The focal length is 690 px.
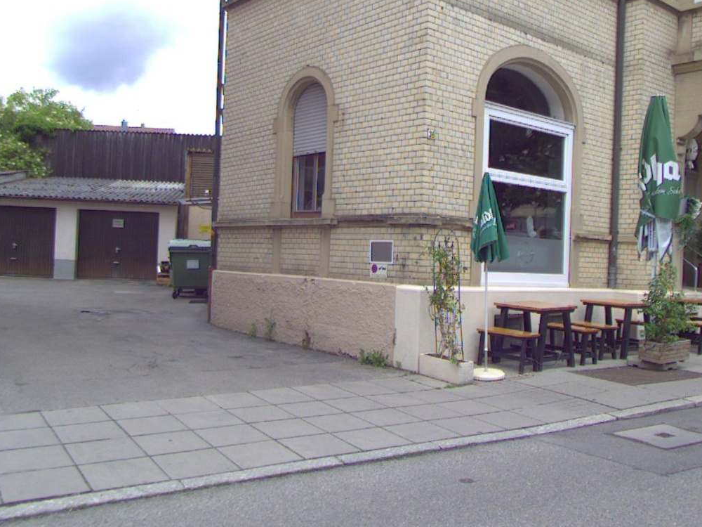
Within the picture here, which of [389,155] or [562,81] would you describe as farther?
[562,81]

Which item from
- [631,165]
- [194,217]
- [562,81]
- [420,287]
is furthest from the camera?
[194,217]

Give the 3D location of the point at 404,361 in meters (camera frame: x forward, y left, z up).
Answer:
(8.55, -0.65, -1.14)

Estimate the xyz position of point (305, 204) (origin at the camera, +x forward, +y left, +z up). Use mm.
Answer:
(11182, 749, 925)

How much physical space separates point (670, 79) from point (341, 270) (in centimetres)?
677

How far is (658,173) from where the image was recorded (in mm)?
9180

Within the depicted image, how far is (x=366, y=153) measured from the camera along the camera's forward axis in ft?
30.5

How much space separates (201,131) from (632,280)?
20.8 meters

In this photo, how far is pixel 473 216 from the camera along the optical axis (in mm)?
7993

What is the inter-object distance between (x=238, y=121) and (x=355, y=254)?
3747 millimetres

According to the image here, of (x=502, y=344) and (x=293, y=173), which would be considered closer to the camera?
(x=502, y=344)

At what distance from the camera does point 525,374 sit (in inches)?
319

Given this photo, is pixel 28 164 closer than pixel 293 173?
No

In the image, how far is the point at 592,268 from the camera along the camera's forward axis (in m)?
11.3

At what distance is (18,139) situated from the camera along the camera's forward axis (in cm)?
2644

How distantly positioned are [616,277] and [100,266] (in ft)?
52.3

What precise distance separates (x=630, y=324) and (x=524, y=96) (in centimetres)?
383

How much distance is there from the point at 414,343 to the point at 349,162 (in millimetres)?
2631

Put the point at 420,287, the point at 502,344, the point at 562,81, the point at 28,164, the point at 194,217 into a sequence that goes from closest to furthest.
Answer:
the point at 420,287 < the point at 502,344 < the point at 562,81 < the point at 194,217 < the point at 28,164

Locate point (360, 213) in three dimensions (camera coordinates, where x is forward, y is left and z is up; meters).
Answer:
(9.24, -0.12, 0.64)

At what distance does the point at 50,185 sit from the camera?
22.2 meters

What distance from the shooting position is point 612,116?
11431 mm

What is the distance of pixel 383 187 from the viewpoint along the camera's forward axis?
9032 mm
